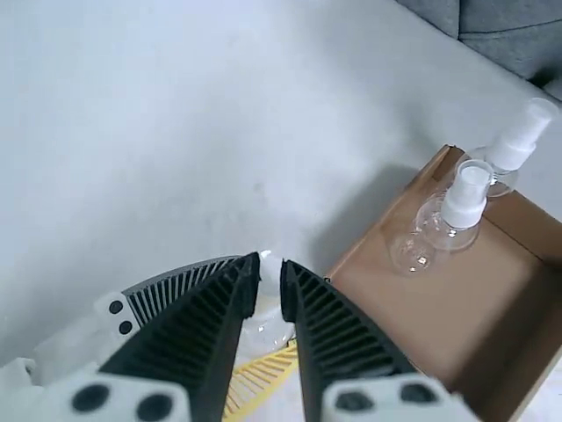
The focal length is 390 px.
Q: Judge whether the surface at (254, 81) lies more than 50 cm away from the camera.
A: nope
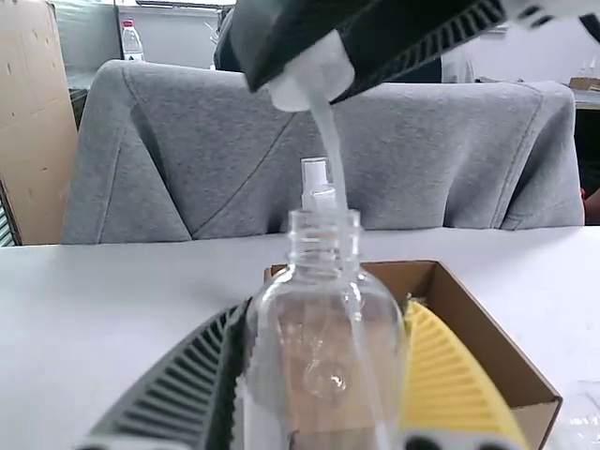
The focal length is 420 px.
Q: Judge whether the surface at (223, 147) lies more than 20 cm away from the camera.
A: yep
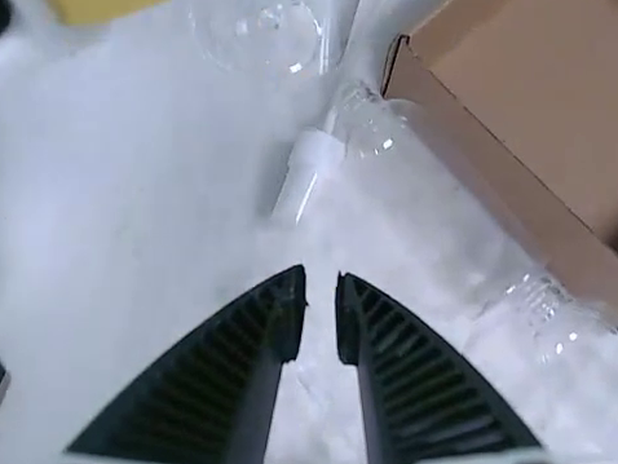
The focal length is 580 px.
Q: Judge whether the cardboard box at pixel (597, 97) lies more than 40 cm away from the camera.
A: nope
